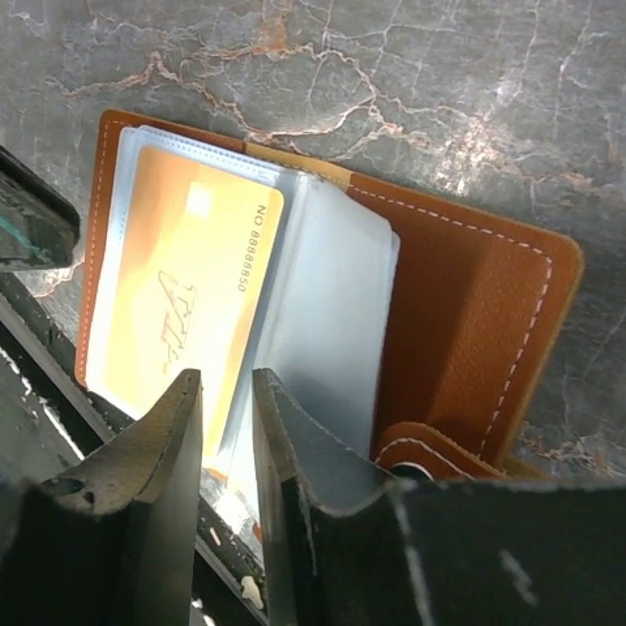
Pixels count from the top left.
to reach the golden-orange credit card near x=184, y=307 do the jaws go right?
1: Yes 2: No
2

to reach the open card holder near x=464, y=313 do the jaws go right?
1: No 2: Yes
2

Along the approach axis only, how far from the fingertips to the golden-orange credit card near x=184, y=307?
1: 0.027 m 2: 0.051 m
1

